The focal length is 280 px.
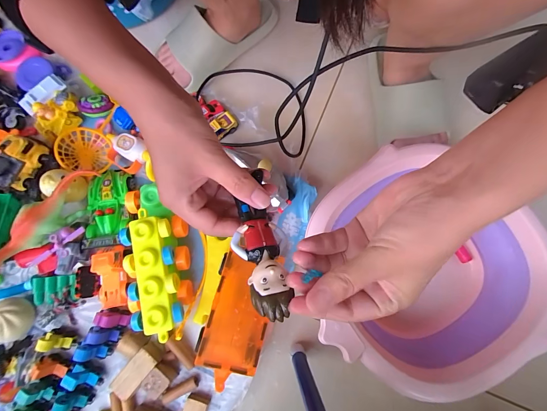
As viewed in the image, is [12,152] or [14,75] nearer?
[12,152]

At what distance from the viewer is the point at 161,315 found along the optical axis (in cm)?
35.8

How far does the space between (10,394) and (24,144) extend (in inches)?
13.10

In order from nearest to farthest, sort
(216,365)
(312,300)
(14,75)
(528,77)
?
(312,300) → (528,77) → (216,365) → (14,75)

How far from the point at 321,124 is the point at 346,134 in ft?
0.142

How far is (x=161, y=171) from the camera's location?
0.208 m

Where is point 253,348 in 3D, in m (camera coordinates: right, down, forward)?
(-0.025, 0.182, 0.358)

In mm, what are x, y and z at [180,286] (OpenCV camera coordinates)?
(-126, 110, 385)

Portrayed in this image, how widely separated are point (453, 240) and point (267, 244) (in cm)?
11.9

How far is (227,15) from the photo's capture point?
402mm

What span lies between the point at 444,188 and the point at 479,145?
0.039m

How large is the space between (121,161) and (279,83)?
29.1cm

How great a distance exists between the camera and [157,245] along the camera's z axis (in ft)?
1.228

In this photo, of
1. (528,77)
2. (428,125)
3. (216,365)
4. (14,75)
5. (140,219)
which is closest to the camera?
(528,77)

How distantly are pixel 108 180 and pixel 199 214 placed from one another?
11.45 inches

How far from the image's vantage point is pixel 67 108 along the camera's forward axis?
1.475ft

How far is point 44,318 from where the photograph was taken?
39.1 centimetres

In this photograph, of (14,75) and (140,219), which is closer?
(140,219)

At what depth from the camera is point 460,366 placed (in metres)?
0.304

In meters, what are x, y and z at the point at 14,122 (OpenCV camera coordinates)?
(-0.431, -0.137, 0.477)

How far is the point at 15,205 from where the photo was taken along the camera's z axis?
424 millimetres

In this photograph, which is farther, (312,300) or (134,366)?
(134,366)

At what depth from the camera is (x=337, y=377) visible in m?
0.380
